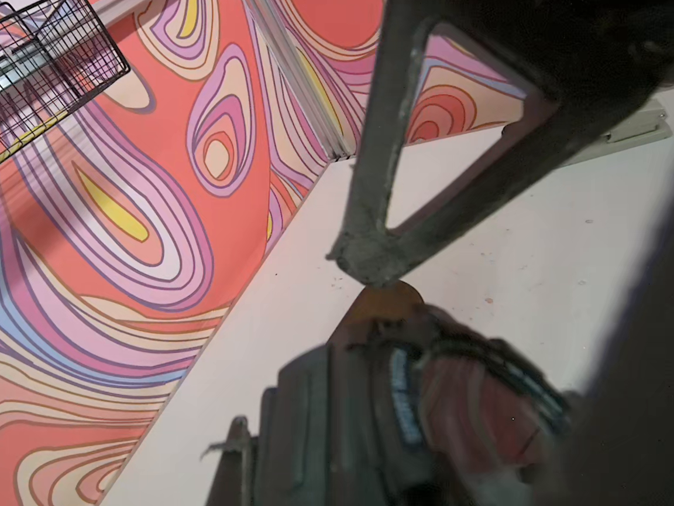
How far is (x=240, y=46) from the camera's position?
733 mm

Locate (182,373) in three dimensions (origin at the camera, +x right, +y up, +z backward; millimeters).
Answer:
(-253, -184, -617)

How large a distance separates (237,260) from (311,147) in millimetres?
315

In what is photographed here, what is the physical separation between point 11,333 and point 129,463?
0.743ft

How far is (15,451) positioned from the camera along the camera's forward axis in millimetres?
438

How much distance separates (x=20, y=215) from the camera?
450 millimetres

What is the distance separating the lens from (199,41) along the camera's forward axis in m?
0.663

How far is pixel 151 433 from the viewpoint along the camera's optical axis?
53.1 centimetres

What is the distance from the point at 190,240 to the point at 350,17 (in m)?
0.471

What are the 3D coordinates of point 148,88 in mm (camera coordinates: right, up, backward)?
(-315, 259, -593)

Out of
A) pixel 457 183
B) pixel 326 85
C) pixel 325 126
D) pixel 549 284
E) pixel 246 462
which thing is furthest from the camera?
pixel 325 126

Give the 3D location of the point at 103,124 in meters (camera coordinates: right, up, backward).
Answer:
(-0.361, 0.186, -0.537)

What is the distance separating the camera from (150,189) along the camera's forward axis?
592 millimetres

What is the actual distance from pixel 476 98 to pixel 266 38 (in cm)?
41.8

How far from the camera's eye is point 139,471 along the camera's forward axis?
1.621ft

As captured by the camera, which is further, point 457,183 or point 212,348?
point 212,348

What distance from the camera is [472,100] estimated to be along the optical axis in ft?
2.384

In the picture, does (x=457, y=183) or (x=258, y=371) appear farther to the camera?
(x=258, y=371)

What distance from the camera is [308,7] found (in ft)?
2.350

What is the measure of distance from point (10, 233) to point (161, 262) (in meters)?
0.216

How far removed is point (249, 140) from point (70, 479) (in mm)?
587

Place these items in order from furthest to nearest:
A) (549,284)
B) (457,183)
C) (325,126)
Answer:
1. (325,126)
2. (549,284)
3. (457,183)
